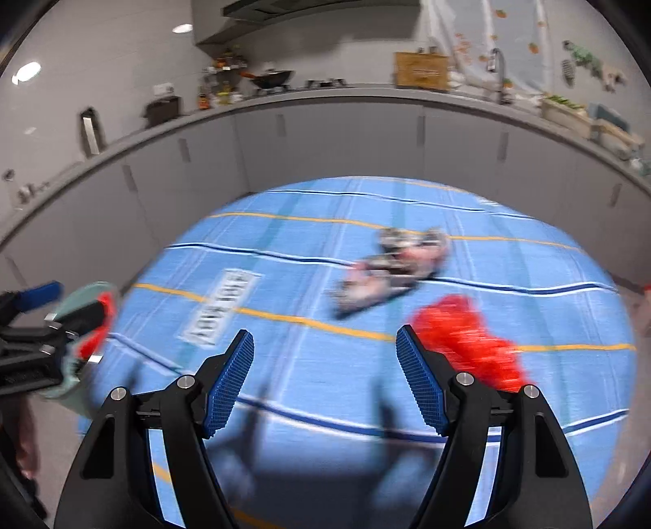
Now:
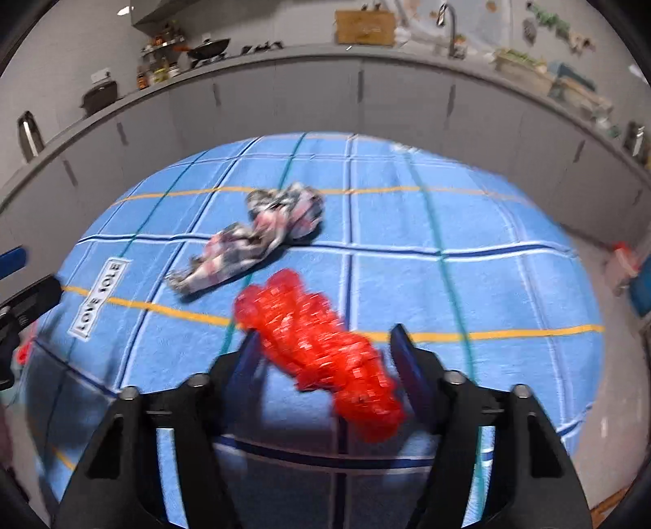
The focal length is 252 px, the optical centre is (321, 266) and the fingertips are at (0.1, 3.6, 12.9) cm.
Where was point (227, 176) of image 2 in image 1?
[345, 210]
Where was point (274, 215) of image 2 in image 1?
[423, 252]
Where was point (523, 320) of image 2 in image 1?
[585, 338]
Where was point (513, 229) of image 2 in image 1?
[576, 272]
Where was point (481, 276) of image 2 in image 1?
[557, 307]
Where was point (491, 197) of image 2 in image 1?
[557, 246]
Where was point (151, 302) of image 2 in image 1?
[305, 317]
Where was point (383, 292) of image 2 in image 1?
[498, 317]
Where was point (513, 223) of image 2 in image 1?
[575, 267]
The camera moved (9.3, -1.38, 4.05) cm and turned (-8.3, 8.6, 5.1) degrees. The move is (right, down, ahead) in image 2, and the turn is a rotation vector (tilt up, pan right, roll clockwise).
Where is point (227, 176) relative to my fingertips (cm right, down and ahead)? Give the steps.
Match in image 1: (345, 210)
Lens distortion: too large to triangulate
Depth ~ 28.8 cm
Right of the camera ~ -11.9 cm
Down from the camera ~ -11.4 cm
From the fingertips = (right, down, depth) - fingertips = (-11.9, -11.4, 28.8) - (0.1, 3.6, 12.9) = (-12.0, -15.0, 15.9) cm
Is that point where the fingertips would close? no
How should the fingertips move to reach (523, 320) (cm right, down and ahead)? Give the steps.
Match in image 1: (585, 338)
Lens distortion: too large to triangulate
Depth ~ 13.8 cm
Right of the camera ~ 14.9 cm
Down from the camera ~ 4.0 cm
From the fingertips = (right, down, depth) - fingertips = (14.9, 4.0, 13.8) - (0.1, 3.6, 12.9) = (14.8, 0.4, 0.9) cm
Is that point where the fingertips would close? no
